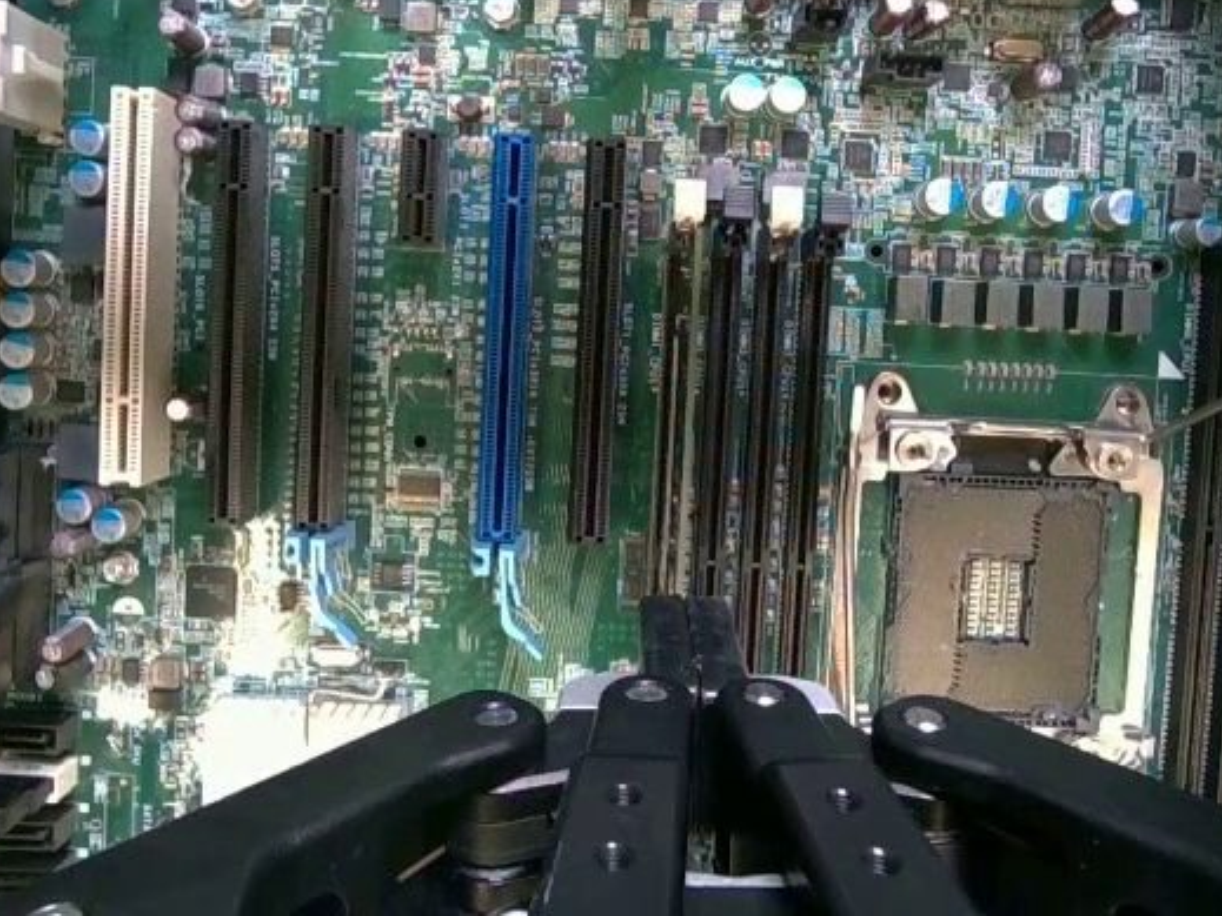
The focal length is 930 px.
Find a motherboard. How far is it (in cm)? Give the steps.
Pixel: (497, 297)
Edge pixels: (11, 396), (1202, 318)
Size in pixels = sqrt((1202 - 11)**2 + (396 - 318)**2) = 1194 px
Real size ~ 26.9 cm
Distance = focal length * real size / size in pixels = 930 * 26.9 / 1194 = 21.0 cm
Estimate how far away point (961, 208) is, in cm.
21.1
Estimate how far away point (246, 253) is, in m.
0.201
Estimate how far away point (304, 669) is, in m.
0.213
